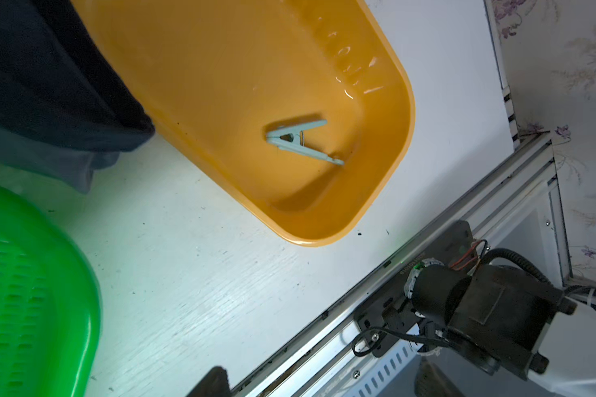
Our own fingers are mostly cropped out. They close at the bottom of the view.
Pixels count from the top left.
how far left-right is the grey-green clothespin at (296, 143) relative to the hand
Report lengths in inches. Left 1.0 inches.
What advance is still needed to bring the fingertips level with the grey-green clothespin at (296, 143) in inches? 7.6 inches.
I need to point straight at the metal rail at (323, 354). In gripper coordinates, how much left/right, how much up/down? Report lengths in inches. Left 0.1 inches, down 6.6 inches.
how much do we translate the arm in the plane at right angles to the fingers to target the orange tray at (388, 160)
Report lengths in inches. Right 2.2 inches, up 1.3 inches.
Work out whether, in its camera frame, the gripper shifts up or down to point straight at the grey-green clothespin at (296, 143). Up.
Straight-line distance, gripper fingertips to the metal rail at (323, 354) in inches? 9.0 inches.
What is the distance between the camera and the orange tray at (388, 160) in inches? 9.4 inches.
